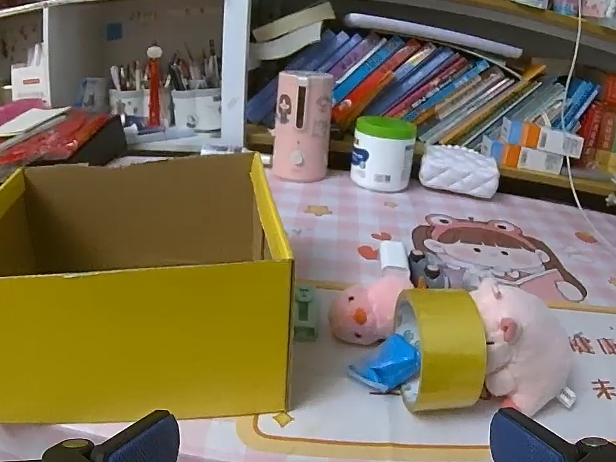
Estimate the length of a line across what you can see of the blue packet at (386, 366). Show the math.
Actual size ≈ 3.3 cm
Opposite edges: (375, 351), (401, 386)
Apparent size = √((401 − 375)² + (386 − 351)²) = 44 px
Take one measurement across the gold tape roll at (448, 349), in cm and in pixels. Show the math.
Actual size ≈ 8.3 cm
Opposite edges: (433, 289), (448, 410)
Apparent size = √((448 − 433)² + (410 − 289)²) = 122 px
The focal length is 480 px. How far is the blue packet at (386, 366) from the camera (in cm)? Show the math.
Distance from the camera = focal length × actual size / apparent size = 480 × 3.3 / 44 = 36.0 cm
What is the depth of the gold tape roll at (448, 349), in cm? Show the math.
Distance from the camera = focal length × actual size / apparent size = 480 × 8.3 / 122 = 32.7 cm
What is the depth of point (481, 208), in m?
0.72
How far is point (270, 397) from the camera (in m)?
0.32
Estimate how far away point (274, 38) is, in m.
0.74
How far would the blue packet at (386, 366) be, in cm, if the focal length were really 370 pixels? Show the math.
Distance from the camera = focal length × actual size / apparent size = 370 × 3.3 / 44 = 27.8 cm
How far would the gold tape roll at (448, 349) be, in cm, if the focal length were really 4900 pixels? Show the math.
Distance from the camera = focal length × actual size / apparent size = 4900 × 8.3 / 122 = 333.4 cm
